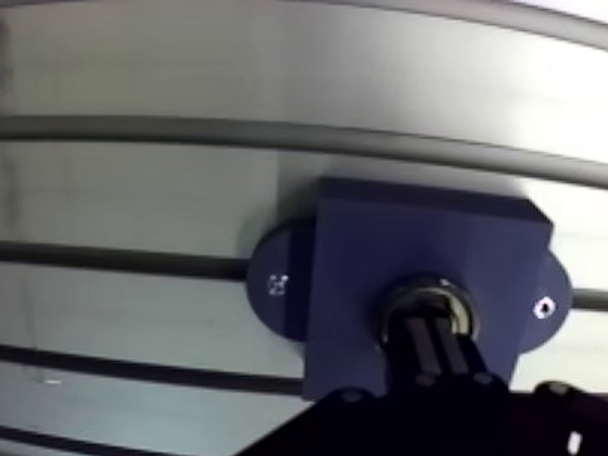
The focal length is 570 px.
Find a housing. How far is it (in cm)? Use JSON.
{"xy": [428, 231], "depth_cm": 17.2}
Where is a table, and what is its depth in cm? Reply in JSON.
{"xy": [145, 91], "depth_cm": 17.6}
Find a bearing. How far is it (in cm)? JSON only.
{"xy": [431, 283], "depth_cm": 17.7}
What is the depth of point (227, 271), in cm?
21.1
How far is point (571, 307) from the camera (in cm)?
20.0
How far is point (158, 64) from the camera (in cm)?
17.2
